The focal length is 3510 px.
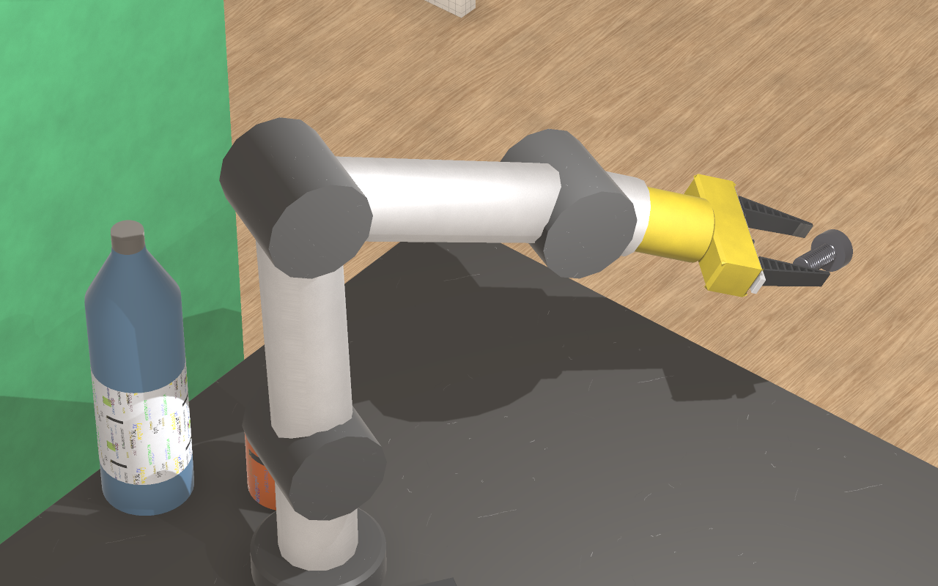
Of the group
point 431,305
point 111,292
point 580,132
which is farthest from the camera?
point 580,132

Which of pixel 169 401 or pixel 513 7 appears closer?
pixel 169 401

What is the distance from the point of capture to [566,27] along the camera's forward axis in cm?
520.9

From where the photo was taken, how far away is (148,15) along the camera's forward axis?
3.648 meters

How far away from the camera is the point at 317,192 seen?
290.5 cm

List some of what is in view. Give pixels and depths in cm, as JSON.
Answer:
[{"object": "bolt", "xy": [827, 252], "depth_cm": 331.1}]

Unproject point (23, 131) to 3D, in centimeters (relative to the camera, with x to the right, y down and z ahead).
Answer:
(-45.3, -16.4, 356.3)

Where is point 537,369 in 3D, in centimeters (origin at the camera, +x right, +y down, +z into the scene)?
(6.8, 7.6, 347.3)

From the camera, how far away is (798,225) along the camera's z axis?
3326 millimetres

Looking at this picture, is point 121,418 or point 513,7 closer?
point 121,418

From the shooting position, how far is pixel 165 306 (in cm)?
317.4

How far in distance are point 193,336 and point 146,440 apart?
28.28 inches

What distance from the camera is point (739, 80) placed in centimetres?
510.8

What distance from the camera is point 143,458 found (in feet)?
10.717

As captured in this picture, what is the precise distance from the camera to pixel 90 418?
3.872 metres

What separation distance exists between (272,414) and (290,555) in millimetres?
161

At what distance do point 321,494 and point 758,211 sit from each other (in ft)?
1.682

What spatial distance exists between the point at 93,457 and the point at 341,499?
829mm
